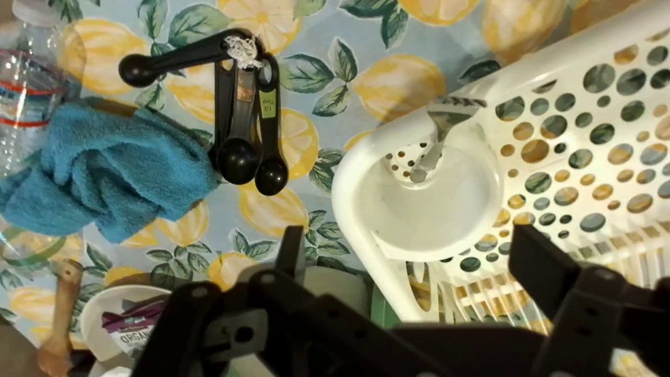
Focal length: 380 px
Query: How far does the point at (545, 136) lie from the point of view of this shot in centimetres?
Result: About 35.2 centimetres from the camera.
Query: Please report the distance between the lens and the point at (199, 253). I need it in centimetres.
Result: It's roughly 47.2 centimetres from the lens.
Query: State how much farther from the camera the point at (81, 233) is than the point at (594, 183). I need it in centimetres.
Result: Estimated 9.5 centimetres.
